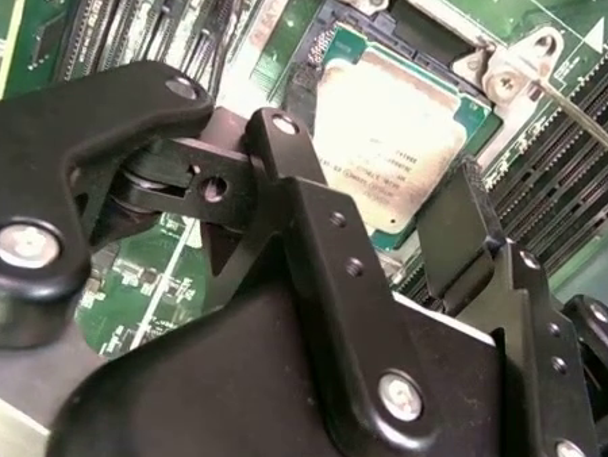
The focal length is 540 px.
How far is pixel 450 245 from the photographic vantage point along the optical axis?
14.2 cm

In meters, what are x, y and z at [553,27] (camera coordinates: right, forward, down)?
(0.063, 0.134, -0.051)

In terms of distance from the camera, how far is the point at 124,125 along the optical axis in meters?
0.093

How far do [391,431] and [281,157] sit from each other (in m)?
0.060

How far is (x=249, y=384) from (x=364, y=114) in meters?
0.095

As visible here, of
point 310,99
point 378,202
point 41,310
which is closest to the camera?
point 41,310

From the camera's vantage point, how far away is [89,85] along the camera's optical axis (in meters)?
0.098

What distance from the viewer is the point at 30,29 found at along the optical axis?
11.5 cm

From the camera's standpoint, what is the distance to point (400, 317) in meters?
0.080

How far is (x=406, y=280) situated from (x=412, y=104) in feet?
0.210

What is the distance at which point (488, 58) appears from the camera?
0.451ft

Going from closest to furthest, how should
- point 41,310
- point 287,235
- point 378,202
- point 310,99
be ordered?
1. point 41,310
2. point 287,235
3. point 310,99
4. point 378,202

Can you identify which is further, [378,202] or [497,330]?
[378,202]

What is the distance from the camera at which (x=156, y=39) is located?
139 mm

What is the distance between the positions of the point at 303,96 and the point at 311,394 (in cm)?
8.3

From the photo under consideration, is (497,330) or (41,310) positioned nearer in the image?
(41,310)

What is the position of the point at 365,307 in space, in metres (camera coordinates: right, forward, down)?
(0.009, 0.078, 0.012)

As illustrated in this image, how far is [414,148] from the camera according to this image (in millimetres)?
150

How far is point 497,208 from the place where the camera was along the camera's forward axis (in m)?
0.163

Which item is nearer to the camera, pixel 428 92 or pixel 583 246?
pixel 428 92

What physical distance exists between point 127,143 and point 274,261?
3.2cm

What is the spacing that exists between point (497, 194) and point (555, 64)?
40mm

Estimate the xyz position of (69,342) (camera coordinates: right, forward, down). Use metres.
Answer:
(-0.030, 0.071, 0.015)
